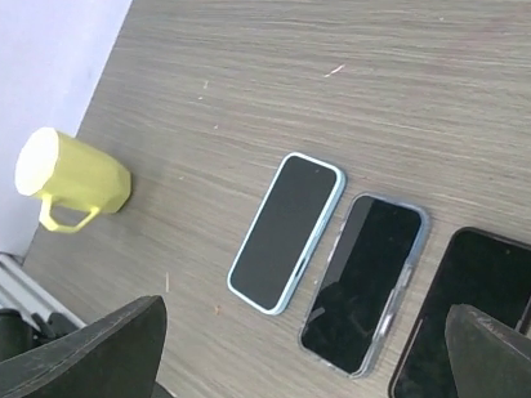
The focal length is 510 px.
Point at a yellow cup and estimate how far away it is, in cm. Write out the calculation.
Position in the image: (59, 170)
Edge pixels: (47, 228), (88, 146)
Size in the image = sqrt((88 - 47)^2 + (228 - 146)^2) = 92 px
Physical size ≈ 10.7 cm
Depth = focal length * physical size / size in the image = 510 * 10.7 / 92 = 59.3 cm
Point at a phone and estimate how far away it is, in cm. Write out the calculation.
Position in the image: (306, 187)
Edge pixels: (250, 303), (319, 161)
Size in the image = sqrt((319 - 250)^2 + (303 - 161)^2) = 158 px
Physical size ≈ 14.9 cm
Depth = focal length * physical size / size in the image = 510 * 14.9 / 158 = 48.1 cm
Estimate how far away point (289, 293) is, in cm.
46.6
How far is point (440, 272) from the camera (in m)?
0.393
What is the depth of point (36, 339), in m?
0.546
